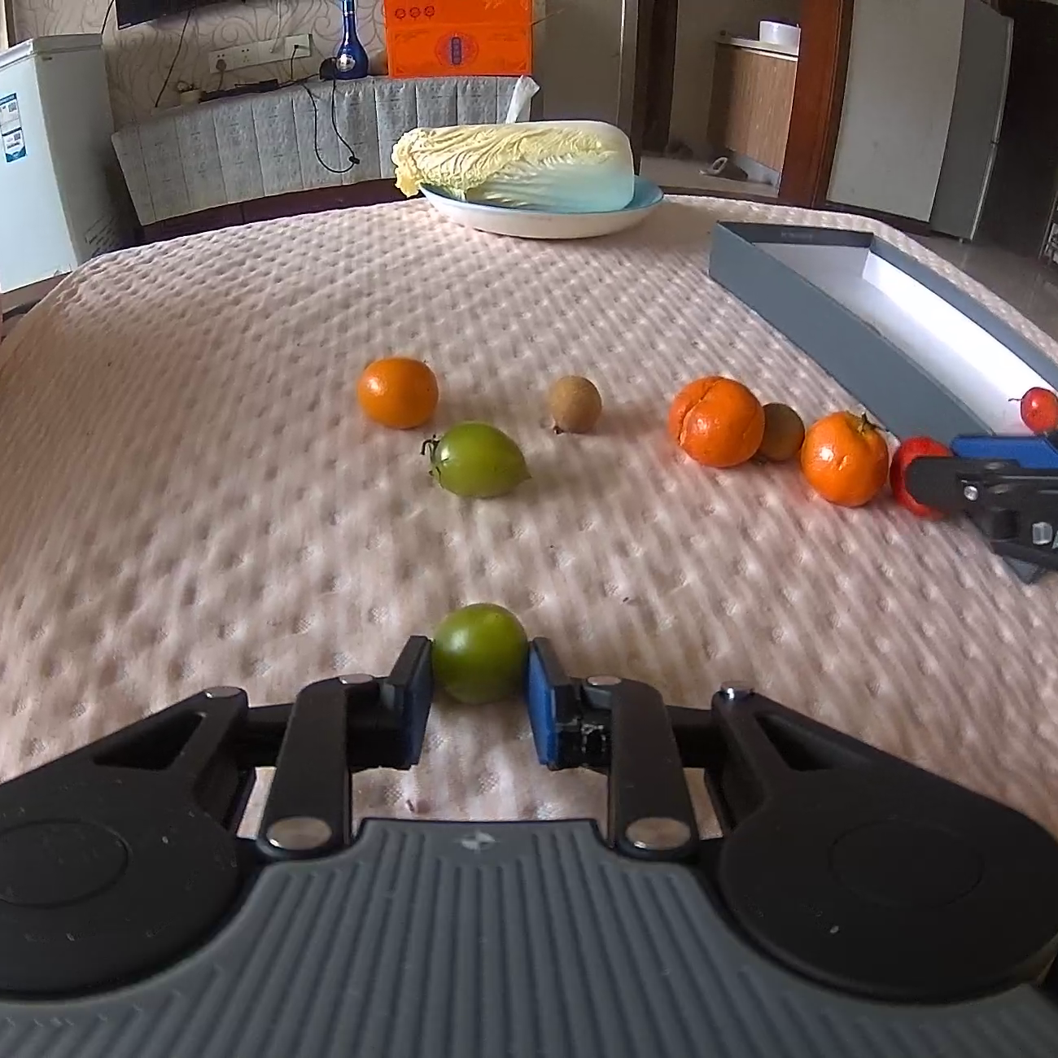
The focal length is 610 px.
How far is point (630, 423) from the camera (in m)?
0.26
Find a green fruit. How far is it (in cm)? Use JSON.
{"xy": [479, 644], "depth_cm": 14.4}
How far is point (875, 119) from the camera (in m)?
1.88
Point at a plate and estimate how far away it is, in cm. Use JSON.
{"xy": [483, 218], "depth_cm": 40.6}
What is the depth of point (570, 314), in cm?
33.9
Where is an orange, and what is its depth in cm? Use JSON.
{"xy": [714, 420], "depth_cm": 22.1}
